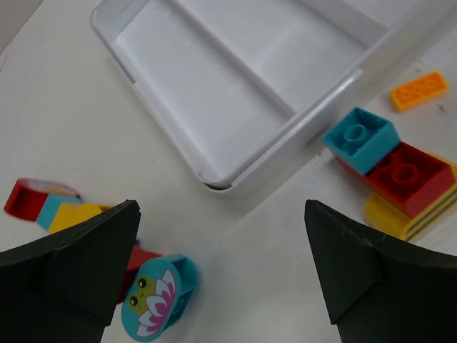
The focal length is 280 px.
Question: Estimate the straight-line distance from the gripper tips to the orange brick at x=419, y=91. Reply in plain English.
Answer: The distance from the fingertips to the orange brick at x=419, y=91 is 6.5 in.

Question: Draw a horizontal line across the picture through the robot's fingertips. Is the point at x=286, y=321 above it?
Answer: No.

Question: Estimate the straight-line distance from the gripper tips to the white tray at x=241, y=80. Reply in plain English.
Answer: The distance from the fingertips to the white tray at x=241, y=80 is 5.8 in.

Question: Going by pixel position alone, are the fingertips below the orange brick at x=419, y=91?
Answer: Yes.

